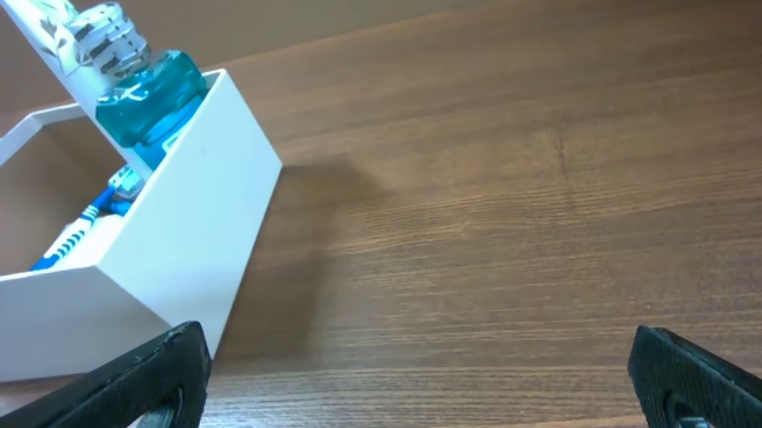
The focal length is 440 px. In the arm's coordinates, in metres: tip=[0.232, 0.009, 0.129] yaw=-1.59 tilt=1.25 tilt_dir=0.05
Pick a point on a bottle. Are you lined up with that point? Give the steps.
Bottle: pixel (150, 103)
Going straight down, the gripper lands: below the image
Error right in the image ≈ -0.190 m
Error up in the image ≈ 0.190 m
Image right, in the arm's axes = (cos(yaw), sin(yaw)) = (cos(-1.59), sin(-1.59)) = (-0.019, -1.000)
Image up, in the arm's axes = (-sin(yaw), cos(yaw)) = (1.000, -0.019)
Move = error right × image right + error up × image up = -0.190 × (-0.019, -1.000) + 0.190 × (1.000, -0.019) = (0.194, 0.186) m
Goal = tip + move = (0.232, 0.009) + (0.194, 0.186) = (0.426, 0.195) m
Distance to move = √(0.194² + 0.186²) = 0.269 m
Lined up (within 0.02 m)? 0.269 ≥ 0.02, so no
